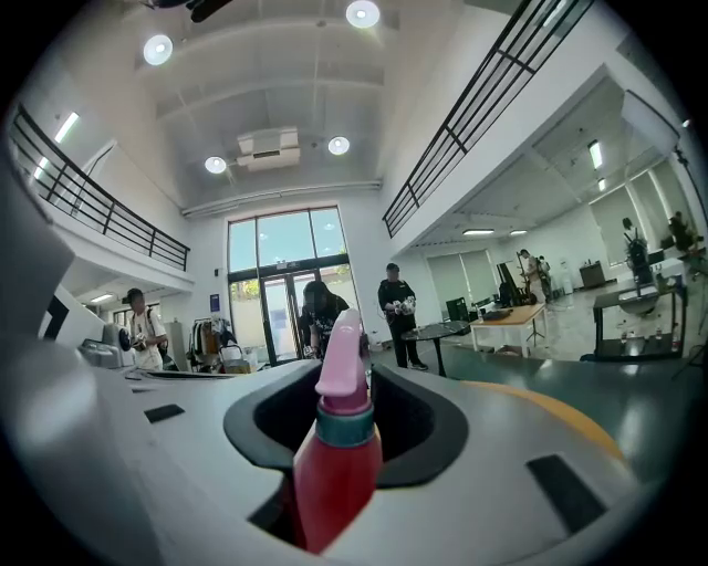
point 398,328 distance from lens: 7.4 feet
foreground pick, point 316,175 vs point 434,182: point 434,182
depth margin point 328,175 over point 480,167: 9.6 feet
